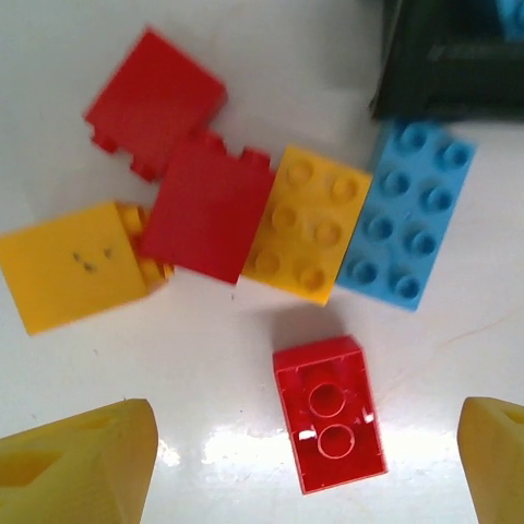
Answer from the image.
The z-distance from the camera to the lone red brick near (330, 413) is 148 mm.
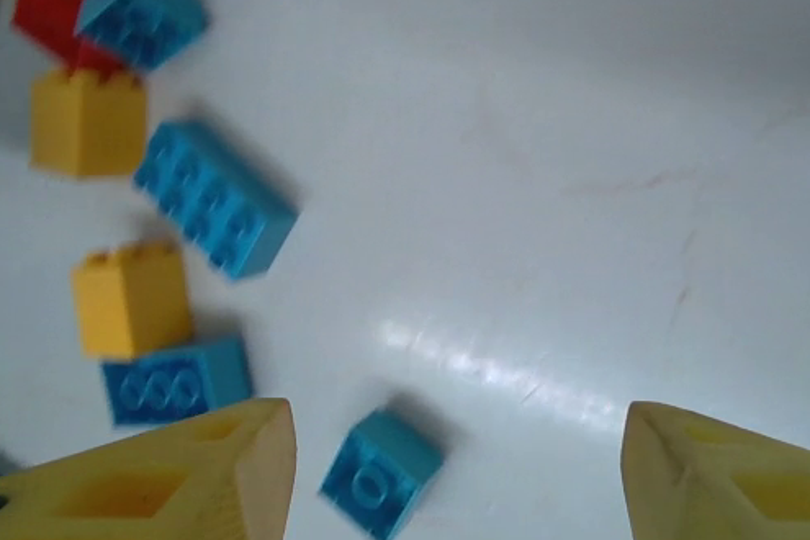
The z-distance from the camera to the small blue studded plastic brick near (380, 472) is 221 mm.
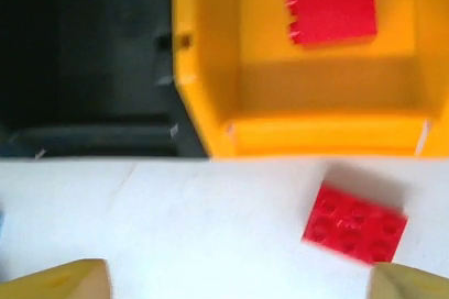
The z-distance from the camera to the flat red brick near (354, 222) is 229 mm.
